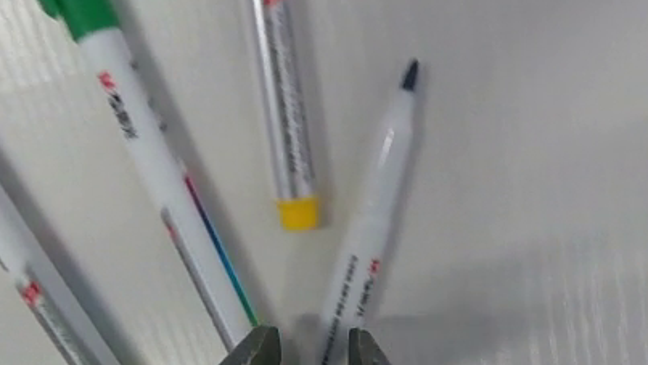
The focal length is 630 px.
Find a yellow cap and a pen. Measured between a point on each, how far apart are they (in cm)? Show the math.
Yellow cap: pixel (299, 214), depth ≈ 14.5 cm
Pen: pixel (357, 269), depth ≈ 15.4 cm
Difference across the image ≈ 1.8 cm
Depth difference = 15.4 - 14.5 = 0.9 cm
Distance = √(difference across the image² + depth difference²) = √(1.8² + 0.9²) = 2.0 cm
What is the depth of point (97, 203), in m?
0.152
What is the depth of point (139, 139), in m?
0.140
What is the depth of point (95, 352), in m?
0.156
